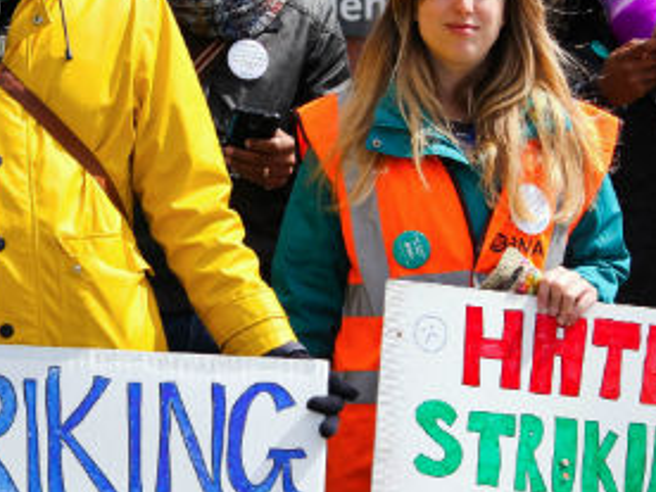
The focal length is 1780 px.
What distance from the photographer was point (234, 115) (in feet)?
12.4

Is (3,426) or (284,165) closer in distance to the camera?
(3,426)

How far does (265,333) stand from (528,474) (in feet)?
1.90

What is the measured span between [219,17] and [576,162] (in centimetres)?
82

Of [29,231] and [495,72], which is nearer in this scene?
[29,231]

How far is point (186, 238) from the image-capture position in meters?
3.19

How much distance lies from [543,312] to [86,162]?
0.90m

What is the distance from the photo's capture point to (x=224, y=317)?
3178 millimetres

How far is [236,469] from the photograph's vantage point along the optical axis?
3110 mm

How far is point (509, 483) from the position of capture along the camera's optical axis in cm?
331

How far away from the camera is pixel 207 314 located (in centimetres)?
320

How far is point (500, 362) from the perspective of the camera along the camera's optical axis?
11.0 feet

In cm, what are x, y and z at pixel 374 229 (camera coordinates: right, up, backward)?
(9, 3, -349)

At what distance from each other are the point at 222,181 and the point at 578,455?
84 cm

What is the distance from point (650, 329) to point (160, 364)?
3.10 feet

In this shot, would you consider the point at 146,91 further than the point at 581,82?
No

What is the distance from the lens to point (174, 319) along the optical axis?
3720 mm

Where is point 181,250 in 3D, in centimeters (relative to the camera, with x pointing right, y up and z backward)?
(-26, -1, -319)

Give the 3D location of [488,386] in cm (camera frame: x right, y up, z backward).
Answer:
(30, -26, -333)

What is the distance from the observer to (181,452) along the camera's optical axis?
10.2 feet

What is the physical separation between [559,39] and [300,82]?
0.61 metres
